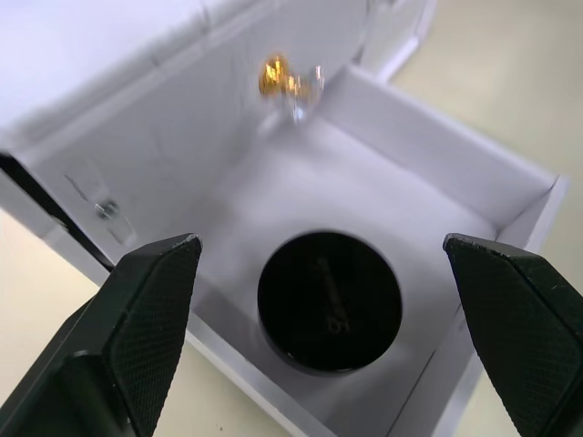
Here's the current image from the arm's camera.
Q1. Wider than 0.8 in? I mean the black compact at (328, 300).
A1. Yes.

